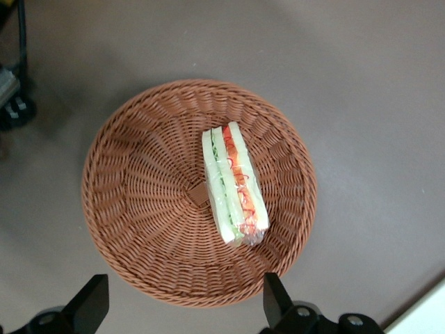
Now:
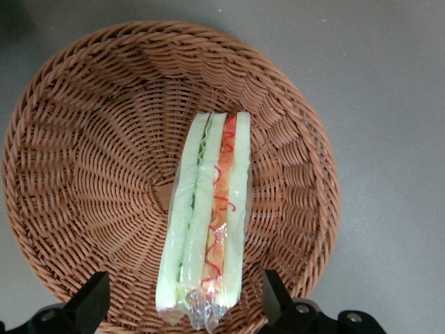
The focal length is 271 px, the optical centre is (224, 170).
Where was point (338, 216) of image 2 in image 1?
[312, 164]
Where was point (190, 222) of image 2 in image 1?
[226, 192]
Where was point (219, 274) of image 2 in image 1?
[253, 212]
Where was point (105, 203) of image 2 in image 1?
[155, 216]
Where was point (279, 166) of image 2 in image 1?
[265, 149]
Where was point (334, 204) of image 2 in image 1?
[306, 158]
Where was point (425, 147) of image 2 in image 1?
[352, 107]
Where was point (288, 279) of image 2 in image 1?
[297, 218]
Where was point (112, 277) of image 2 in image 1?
[175, 269]
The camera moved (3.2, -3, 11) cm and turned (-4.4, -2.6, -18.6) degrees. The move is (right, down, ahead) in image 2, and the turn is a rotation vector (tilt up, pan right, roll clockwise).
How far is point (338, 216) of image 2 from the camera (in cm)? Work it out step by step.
In image 1: (312, 164)
Lens distortion: small
With the camera's turn undone = (312, 164) rotated by (4.4, 2.6, 18.6) degrees = (326, 174)
Parallax in y = 174 - 216 = -42 px
Pixels from centre = 174 - 170 = 4 px
Depth = (focal length * move down - pixels from centre * move ahead) / parallax = (271 * (-3) - 4 * 11) / (-42) = (-813 - 44) / (-42) = -857 / (-42) = 20.4 cm
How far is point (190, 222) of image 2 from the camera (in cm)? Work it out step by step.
In image 1: (226, 192)
Lens distortion: small
With the camera's turn undone = (226, 192) rotated by (4.4, 2.6, 18.6) degrees = (234, 173)
Parallax in y = 173 - 222 = -49 px
Pixels from centre = 173 - 170 = 3 px
Depth = (focal length * move down - pixels from centre * move ahead) / parallax = (271 * (-3) - 3 * 11) / (-49) = (-813 - 33) / (-49) = -846 / (-49) = 17.3 cm
